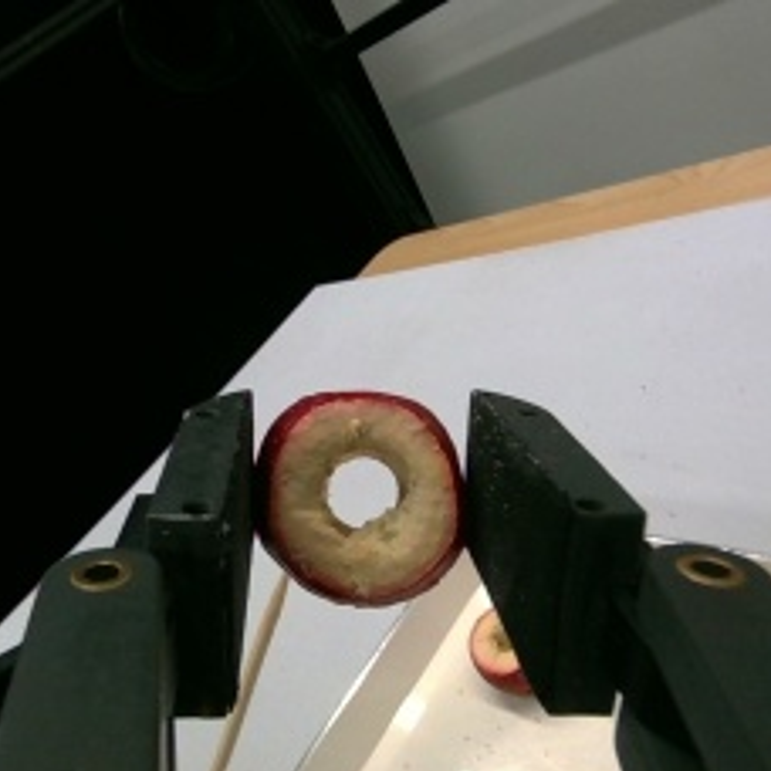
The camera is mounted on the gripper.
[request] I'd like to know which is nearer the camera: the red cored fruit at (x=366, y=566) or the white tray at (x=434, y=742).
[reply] the red cored fruit
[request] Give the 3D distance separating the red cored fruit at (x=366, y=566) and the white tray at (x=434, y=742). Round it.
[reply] 7 inches
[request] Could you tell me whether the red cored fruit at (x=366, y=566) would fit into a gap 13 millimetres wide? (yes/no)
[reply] no
